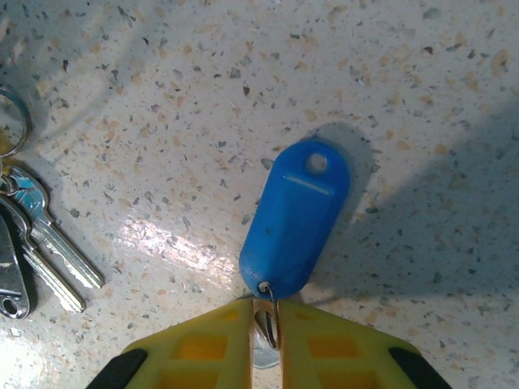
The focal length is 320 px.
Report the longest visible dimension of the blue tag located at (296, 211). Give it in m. 0.049 m.
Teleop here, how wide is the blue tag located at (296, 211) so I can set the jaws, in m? 0.022 m.
